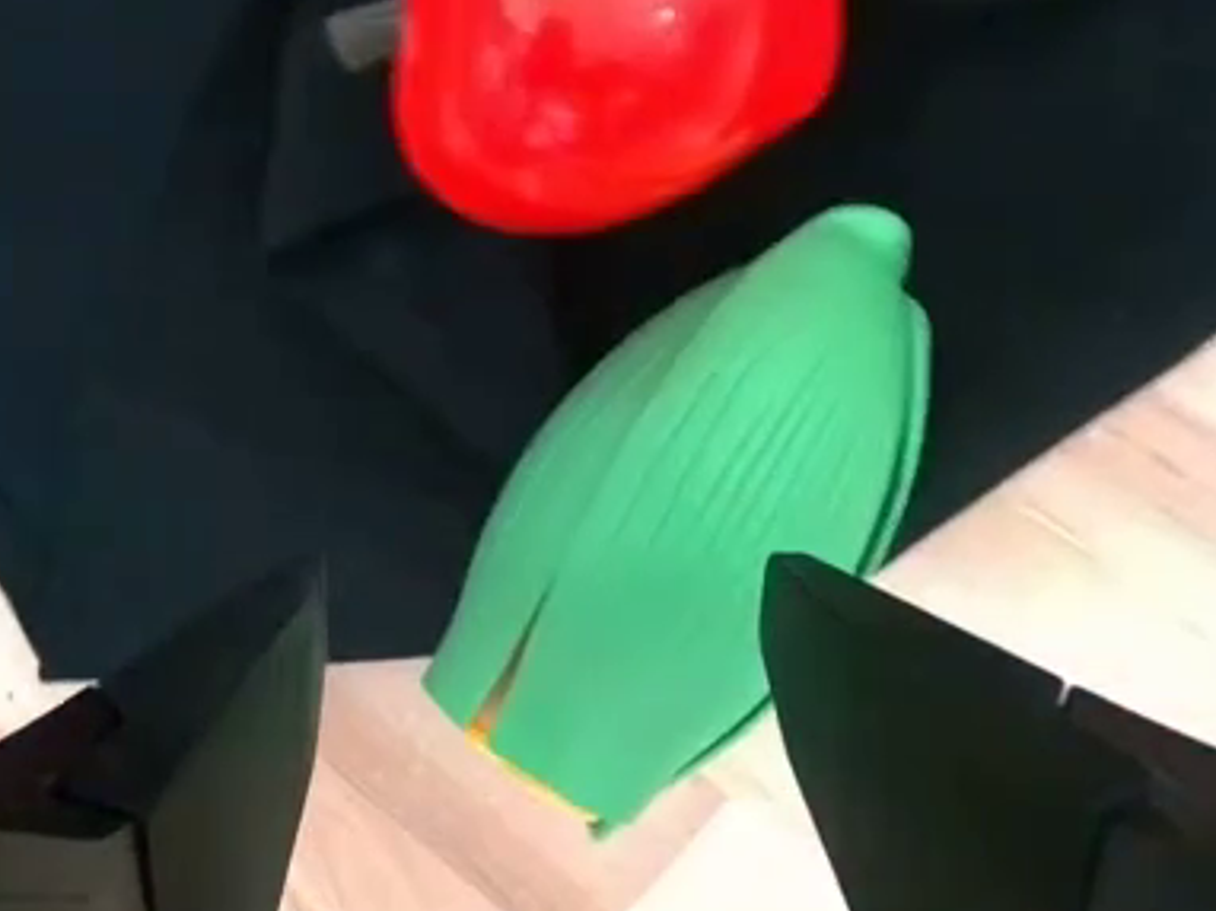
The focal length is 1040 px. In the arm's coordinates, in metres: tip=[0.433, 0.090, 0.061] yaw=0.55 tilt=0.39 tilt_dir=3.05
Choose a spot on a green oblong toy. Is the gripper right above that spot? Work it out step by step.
Green oblong toy: at (692, 514)
Spot straight below the gripper: (595, 553)
Offset right in the picture ≈ 0.011 m
Offset up in the picture ≈ 0.005 m
Picture right, in the arm's axes = (cos(yaw), sin(yaw)) = (cos(0.55), sin(0.55)) = (0.853, 0.523)
Picture up, in the arm's axes = (-sin(yaw), cos(yaw)) = (-0.523, 0.853)
Move = offset right · picture right + offset up · picture up = 0.011 · (0.853, 0.523) + 0.005 · (-0.523, 0.853) = (0.007, 0.010) m
New position = tip + move = (0.433, 0.090) + (0.007, 0.010) = (0.440, 0.100) m
Distance to move = √(0.007² + 0.010²) = 0.012 m
Lined up (within 0.02 m)? 0.012 < 0.02, so yes
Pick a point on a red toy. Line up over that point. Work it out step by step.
Red toy: at (615, 4)
Spot straight below the gripper: (595, 553)
Offset right in the picture ≈ 0.002 m
Offset up in the picture ≈ 0.064 m
Picture right, in the arm's axes = (cos(yaw), sin(yaw)) = (cos(0.55), sin(0.55)) = (0.853, 0.523)
Picture up, in the arm's axes = (-sin(yaw), cos(yaw)) = (-0.523, 0.853)
Move = offset right · picture right + offset up · picture up = 0.002 · (0.853, 0.523) + 0.064 · (-0.523, 0.853) = (-0.032, 0.056) m
New position = tip + move = (0.433, 0.090) + (-0.032, 0.056) = (0.401, 0.146) m
Distance to move = √((-0.032)² + 0.056²) = 0.064 m
Lined up to begin with (within 0.02 m)? 0.064 ≥ 0.02, so no
